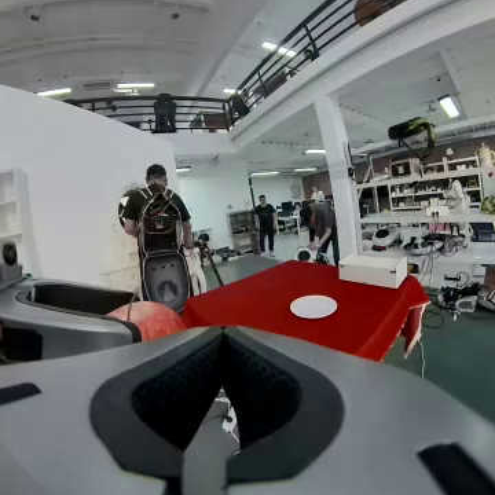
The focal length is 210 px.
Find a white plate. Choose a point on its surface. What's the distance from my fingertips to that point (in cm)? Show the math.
Where the fingertips would meet: pixel (216, 327), depth ~ 10.7 cm
White plate: pixel (314, 307), depth ~ 65.4 cm
Forward = object depth - fingertip depth = 65.4 - 10.7 = 54.7 cm
Right of the fingertips ~ 29.7 cm
Down from the fingertips ~ 21.2 cm
Straight-line distance = sqrt(forward**2 + right**2 + down**2) = sqrt(54.7**2 + 29.7**2 + 21.2**2) = 65.8 cm
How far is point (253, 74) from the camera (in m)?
3.478
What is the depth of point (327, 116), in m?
2.298
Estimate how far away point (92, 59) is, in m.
4.111
